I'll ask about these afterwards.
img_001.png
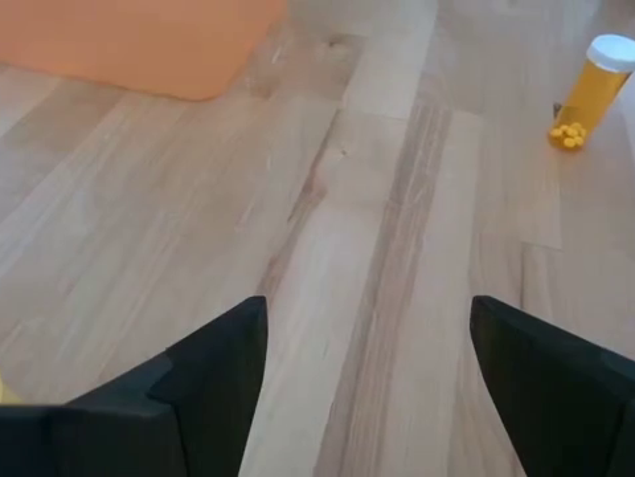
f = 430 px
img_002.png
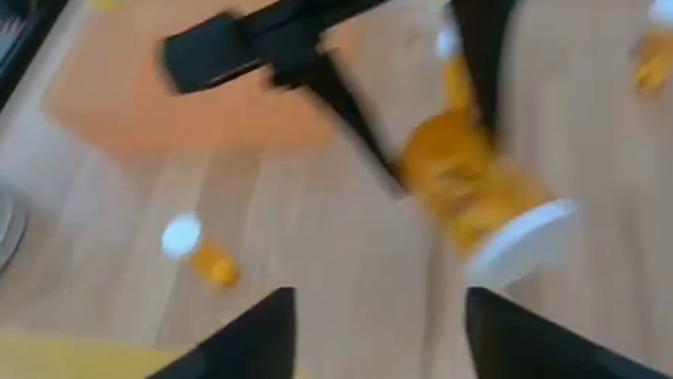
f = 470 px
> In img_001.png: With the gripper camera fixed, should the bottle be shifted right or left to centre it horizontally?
left
